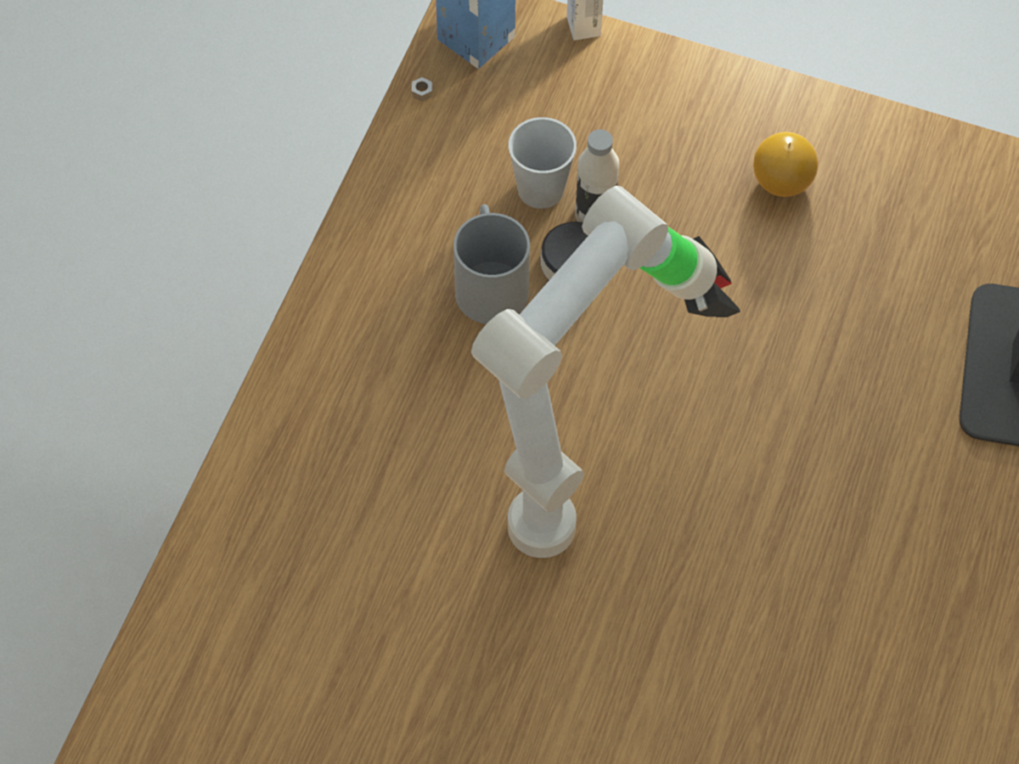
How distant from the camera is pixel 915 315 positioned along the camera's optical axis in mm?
2718

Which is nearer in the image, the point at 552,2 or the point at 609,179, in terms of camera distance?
the point at 609,179

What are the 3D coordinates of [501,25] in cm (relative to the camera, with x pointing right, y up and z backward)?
(-1.1, 46.6, -287.0)

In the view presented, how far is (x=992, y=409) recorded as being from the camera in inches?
104.02

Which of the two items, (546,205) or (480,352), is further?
(546,205)

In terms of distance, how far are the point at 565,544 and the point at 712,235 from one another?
1.569 ft

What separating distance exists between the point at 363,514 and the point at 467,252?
35.9 centimetres

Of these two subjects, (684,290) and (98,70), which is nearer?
(684,290)

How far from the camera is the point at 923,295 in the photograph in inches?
107.54

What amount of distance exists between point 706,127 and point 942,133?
1.004 ft

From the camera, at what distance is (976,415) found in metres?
2.64

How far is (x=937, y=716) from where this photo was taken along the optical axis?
8.076 feet

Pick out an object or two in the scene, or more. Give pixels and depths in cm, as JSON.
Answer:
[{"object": "bottle", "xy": [595, 171], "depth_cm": 267.0}, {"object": "nut", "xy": [421, 84], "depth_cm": 287.7}]

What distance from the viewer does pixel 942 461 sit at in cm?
261.9

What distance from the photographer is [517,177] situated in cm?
274.8

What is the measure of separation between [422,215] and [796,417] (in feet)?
1.77

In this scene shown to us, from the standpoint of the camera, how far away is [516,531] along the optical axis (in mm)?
2532

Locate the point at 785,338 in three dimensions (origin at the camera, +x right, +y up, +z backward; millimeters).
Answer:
(338, 54, -2700)
